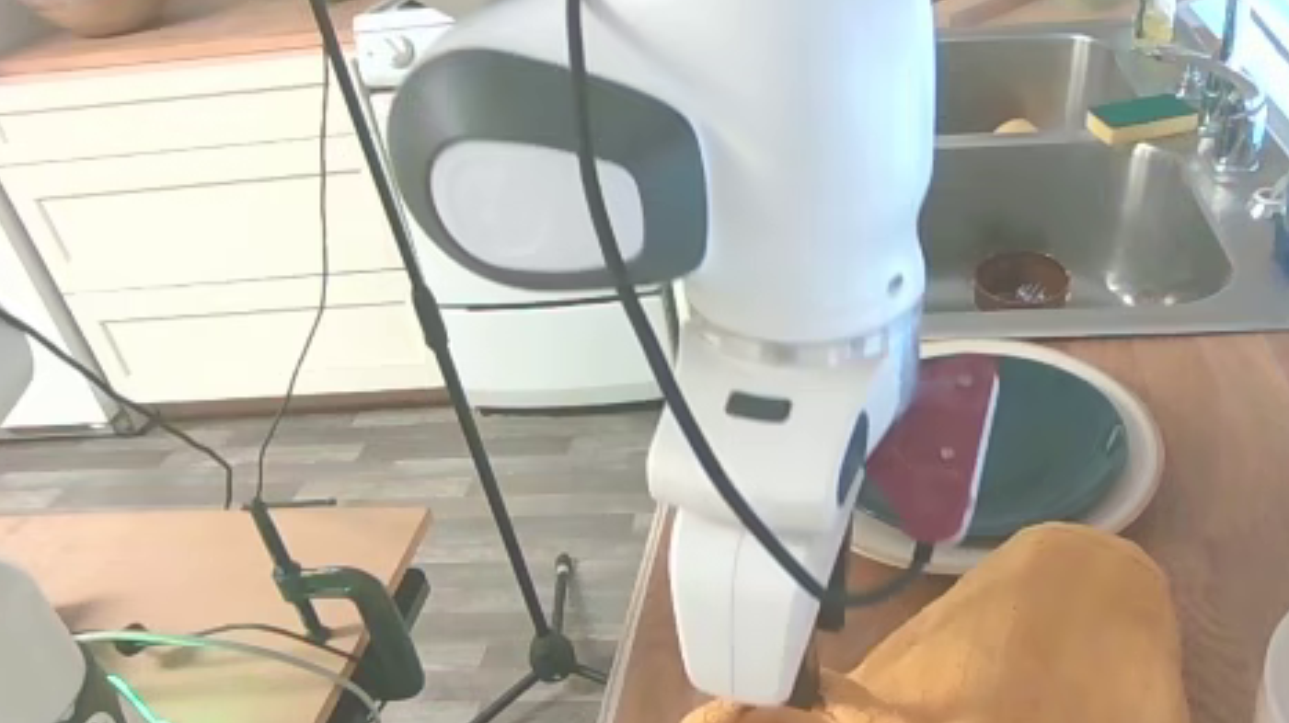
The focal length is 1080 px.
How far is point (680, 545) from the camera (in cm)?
36.0
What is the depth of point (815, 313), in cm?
35.4
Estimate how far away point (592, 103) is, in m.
0.318
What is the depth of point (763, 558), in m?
0.352
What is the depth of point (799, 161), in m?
0.323
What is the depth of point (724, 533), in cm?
35.7
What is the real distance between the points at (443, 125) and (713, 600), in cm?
17.4
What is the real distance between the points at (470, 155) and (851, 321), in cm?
13.1
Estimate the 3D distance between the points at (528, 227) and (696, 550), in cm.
11.8
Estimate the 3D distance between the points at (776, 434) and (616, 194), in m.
0.093
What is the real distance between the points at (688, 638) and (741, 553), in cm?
4.1
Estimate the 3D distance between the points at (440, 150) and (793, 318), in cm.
12.2
